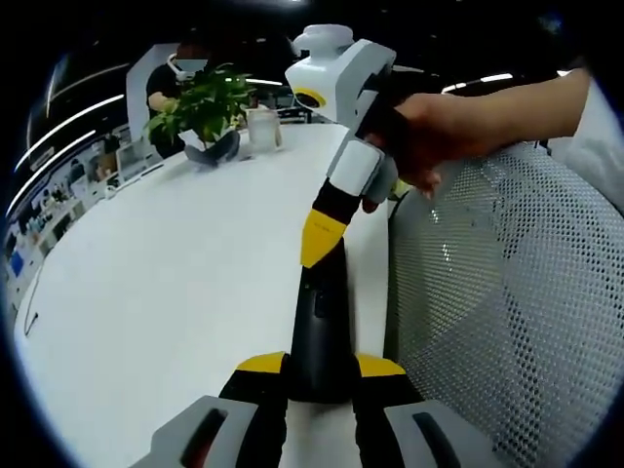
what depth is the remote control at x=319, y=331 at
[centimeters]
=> 11.7 centimeters from the camera.
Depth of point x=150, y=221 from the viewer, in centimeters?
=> Point x=150, y=221 sits about 27.2 centimeters away.
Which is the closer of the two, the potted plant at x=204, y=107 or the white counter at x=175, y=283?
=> The white counter is nearer.
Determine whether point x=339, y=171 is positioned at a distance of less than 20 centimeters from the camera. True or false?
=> True
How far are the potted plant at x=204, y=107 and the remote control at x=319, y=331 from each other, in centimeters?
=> Roughly 63.3 centimeters.
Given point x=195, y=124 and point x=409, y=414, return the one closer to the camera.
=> Point x=409, y=414 sits closer.
